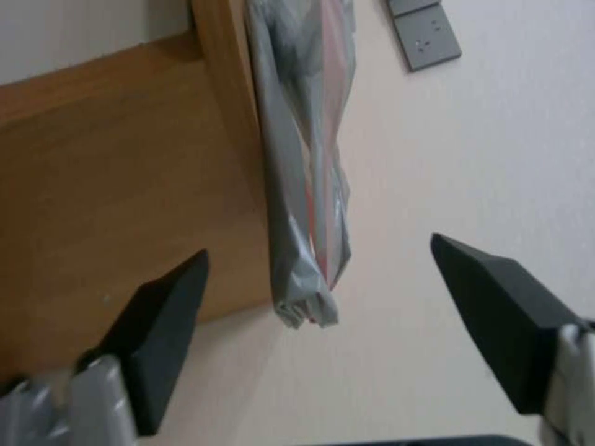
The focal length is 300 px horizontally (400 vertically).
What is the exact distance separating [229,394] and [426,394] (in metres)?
0.236

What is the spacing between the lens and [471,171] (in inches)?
16.80

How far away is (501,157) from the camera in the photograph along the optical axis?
42.8 cm

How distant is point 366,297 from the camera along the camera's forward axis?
0.389m

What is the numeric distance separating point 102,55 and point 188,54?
0.113 feet

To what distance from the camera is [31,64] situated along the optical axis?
0.118 m

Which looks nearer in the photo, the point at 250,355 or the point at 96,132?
the point at 96,132

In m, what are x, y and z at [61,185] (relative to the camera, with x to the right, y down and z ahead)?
(-0.119, -0.015, 0.150)

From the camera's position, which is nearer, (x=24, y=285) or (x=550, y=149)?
(x=24, y=285)

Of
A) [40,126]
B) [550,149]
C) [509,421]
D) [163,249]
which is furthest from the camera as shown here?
[550,149]

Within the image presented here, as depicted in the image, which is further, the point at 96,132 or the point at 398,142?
the point at 398,142

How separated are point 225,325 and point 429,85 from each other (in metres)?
0.410

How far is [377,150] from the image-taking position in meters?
0.449

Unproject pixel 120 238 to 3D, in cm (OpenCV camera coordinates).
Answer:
(-11.8, 0.7, 19.9)

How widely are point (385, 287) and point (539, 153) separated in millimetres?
270

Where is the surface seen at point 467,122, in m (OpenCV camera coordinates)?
(0.255, -0.114, 0.449)

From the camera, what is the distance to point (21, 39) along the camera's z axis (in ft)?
0.397

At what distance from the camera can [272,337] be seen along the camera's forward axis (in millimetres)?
385

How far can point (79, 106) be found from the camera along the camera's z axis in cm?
11.9

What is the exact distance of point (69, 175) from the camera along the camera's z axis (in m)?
0.146

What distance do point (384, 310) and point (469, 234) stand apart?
141mm

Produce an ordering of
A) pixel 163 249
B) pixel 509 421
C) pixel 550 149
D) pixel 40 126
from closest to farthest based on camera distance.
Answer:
pixel 40 126
pixel 163 249
pixel 509 421
pixel 550 149

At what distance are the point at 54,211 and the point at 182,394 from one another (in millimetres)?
267
